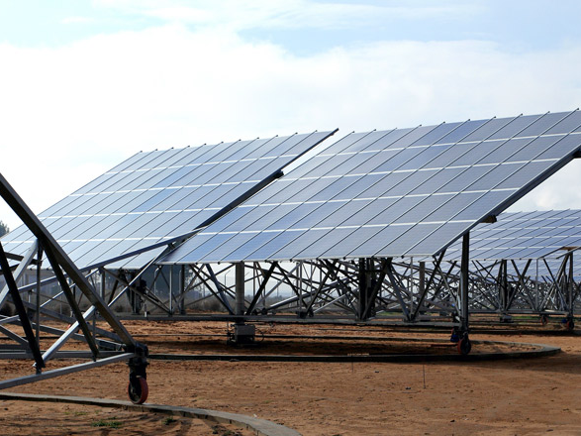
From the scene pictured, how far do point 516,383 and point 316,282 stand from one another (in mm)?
9346

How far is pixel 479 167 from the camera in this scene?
23737 mm

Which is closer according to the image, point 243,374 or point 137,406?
point 137,406

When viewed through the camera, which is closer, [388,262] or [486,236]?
[388,262]

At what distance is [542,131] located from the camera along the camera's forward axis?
24866mm

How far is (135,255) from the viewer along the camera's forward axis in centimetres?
2613

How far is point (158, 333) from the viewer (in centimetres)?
3517

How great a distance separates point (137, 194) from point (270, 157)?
5.18m

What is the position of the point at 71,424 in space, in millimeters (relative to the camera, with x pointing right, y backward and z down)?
(-2768, -11201, 2613)

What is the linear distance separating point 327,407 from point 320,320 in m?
9.53

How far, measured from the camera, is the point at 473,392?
14.9 metres

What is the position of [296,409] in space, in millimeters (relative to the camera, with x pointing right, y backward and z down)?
(88, -12909, 2815)

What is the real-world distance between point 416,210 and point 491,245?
20.7 m

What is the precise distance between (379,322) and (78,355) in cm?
1164

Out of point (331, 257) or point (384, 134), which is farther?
point (384, 134)

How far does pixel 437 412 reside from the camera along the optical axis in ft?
41.4

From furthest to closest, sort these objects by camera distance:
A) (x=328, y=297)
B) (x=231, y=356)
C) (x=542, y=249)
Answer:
1. (x=542, y=249)
2. (x=328, y=297)
3. (x=231, y=356)

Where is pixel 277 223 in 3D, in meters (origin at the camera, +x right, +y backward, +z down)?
(-0.37, -25.05, 0.16)

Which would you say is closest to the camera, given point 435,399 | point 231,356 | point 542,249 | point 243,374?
point 435,399

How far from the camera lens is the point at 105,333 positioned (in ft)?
44.4

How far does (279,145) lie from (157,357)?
12.7 meters

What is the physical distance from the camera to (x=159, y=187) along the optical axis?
32182 mm

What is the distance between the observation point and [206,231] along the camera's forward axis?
26584 mm
